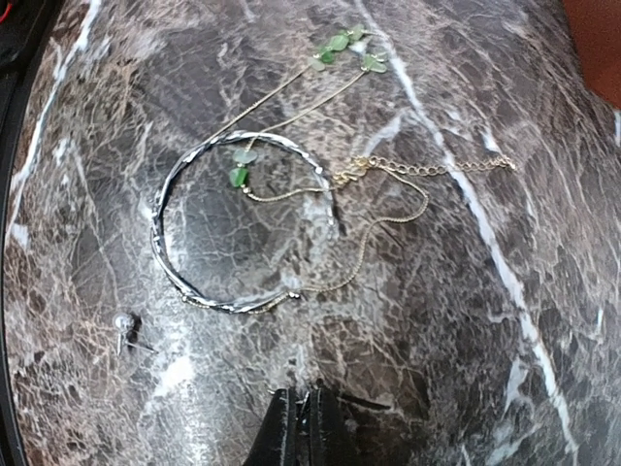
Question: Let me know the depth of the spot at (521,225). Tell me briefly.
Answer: Roughly 113 millimeters from the viewpoint.

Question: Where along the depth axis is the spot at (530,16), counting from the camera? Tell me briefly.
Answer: Maybe 148 millimeters.

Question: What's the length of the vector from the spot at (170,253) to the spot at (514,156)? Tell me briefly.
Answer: Around 143 millimeters.

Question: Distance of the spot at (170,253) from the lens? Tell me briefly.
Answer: Maybe 109 millimeters.

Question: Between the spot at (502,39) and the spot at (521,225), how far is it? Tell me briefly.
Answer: approx 110 millimeters

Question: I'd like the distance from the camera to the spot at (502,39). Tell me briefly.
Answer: Roughly 139 millimeters.

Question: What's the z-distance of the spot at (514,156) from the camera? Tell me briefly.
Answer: Looks like 120 millimeters.

